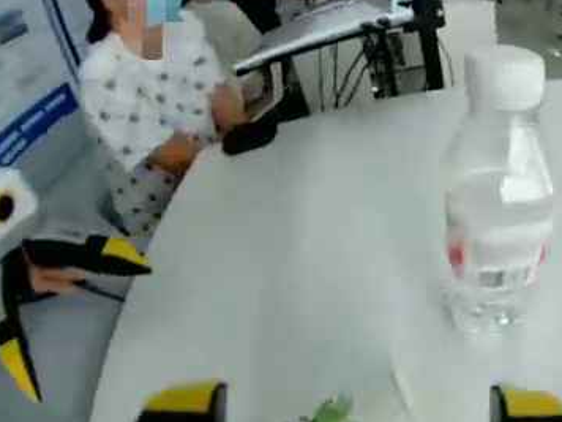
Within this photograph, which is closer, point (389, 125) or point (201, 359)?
point (201, 359)

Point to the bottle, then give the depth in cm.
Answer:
[501,223], 11.5 cm

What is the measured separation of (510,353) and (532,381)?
1.03 inches

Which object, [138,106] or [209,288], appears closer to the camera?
[209,288]

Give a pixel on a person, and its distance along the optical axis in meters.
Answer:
(158, 81), 0.622 meters

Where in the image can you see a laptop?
[340,10]

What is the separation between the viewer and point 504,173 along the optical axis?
0.108 m

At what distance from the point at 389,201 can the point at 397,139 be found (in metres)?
0.125

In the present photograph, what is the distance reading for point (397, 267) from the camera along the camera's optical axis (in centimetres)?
25.4

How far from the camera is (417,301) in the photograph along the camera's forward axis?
8.75 inches

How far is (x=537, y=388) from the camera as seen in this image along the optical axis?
0.442 feet

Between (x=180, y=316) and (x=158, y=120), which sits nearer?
(x=180, y=316)

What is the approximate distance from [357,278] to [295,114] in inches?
69.86

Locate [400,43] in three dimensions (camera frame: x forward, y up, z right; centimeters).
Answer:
(207.2, 123.7, 79.0)

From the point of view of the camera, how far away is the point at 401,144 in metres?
0.391

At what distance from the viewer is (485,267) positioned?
13.1 centimetres

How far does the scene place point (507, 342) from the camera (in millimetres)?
168

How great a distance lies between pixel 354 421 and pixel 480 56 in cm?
16.0

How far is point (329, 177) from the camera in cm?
38.7

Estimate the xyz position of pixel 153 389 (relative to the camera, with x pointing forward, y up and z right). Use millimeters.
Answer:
(250, -152, -122)
